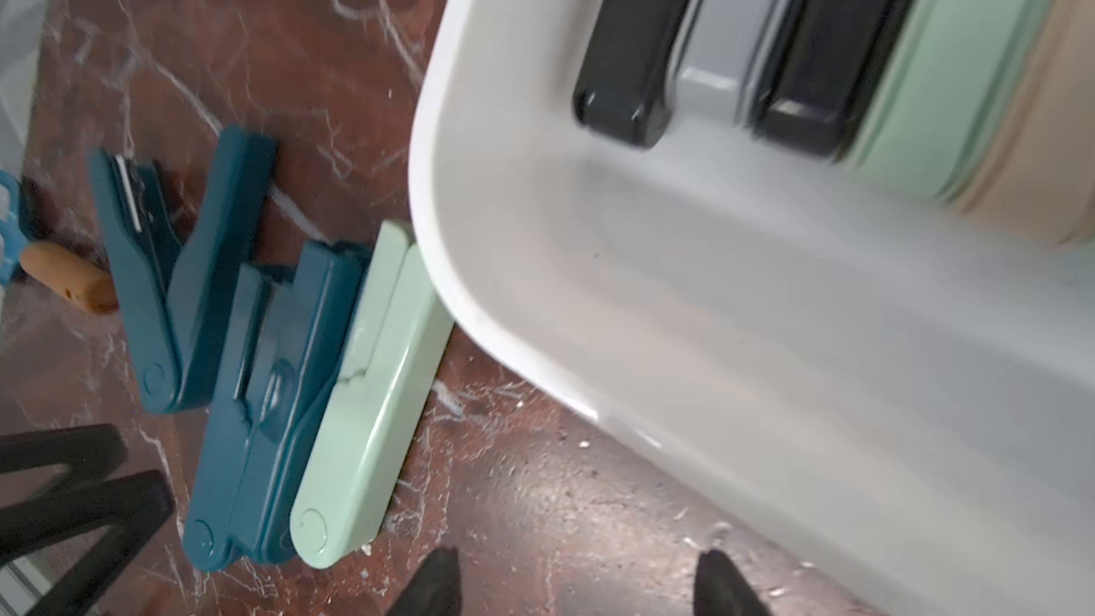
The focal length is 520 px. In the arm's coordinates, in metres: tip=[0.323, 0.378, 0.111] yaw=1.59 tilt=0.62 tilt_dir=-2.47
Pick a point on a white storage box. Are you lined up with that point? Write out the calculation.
White storage box: pixel (1009, 428)
Where the gripper would land if it went straight down: (683, 431)
Offset right in the picture ~ 0.094 m
Offset up in the picture ~ 0.011 m
Picture right, in the arm's axes = (cos(yaw), sin(yaw)) = (cos(1.59), sin(1.59)) = (-0.019, 1.000)
Picture up, in the arm's axes = (-sin(yaw), cos(yaw)) = (-1.000, -0.019)
Move = offset right * picture right + offset up * picture up = 0.094 * (-0.019, 1.000) + 0.011 * (-1.000, -0.019) = (-0.013, 0.094) m
Goal = tip + move = (0.323, 0.378) + (-0.013, 0.094) = (0.310, 0.472) m
Distance to move = sqrt((-0.013)**2 + 0.094**2) = 0.095 m
Lined up (within 0.02 m)? 0.095 >= 0.02, so no
